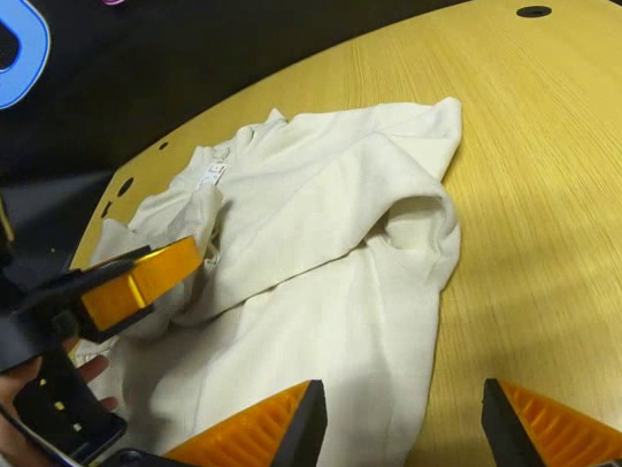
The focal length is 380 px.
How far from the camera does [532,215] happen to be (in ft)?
0.702

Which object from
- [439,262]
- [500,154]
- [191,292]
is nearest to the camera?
[439,262]

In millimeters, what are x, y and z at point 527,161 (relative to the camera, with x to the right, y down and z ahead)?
(162, -64, 241)

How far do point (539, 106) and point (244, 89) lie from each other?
22.04 inches

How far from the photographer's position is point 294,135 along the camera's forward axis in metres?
0.432

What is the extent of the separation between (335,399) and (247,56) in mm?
625

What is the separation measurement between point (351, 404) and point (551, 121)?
0.293 meters

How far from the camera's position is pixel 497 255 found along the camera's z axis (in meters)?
0.215

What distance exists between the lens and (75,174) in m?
0.783

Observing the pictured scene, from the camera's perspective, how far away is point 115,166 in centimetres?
81.9

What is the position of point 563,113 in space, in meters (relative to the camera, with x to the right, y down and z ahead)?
(0.210, -0.119, 0.244)

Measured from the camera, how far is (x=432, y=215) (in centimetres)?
23.2

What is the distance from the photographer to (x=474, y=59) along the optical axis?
362mm

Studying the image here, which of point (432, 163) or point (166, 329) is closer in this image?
point (432, 163)

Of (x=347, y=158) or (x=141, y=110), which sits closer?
(x=347, y=158)

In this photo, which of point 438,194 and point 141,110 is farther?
point 141,110

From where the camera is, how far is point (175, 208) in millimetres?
504

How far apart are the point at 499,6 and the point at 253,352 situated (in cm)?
62.7

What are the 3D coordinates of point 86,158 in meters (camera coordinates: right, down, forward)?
(-0.557, -0.198, 0.759)

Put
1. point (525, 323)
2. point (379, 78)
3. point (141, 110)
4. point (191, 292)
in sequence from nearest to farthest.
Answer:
point (525, 323)
point (191, 292)
point (379, 78)
point (141, 110)

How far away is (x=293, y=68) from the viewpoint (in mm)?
619

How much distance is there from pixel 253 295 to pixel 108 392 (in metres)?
0.266

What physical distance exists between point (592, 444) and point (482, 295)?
5.69 inches
